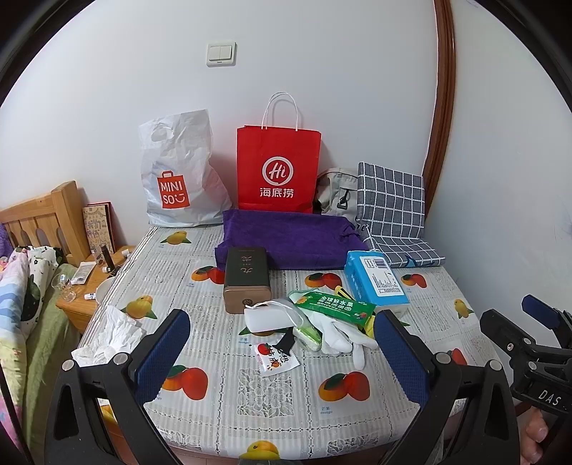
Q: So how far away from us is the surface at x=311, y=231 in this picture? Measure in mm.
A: 620
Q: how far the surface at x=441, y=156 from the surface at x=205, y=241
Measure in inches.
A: 35.0
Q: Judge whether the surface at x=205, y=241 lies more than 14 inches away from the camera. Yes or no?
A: Yes.
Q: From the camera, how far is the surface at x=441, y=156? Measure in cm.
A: 63.2
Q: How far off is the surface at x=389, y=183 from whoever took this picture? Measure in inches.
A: 23.2
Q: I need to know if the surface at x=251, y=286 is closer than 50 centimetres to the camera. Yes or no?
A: Yes.
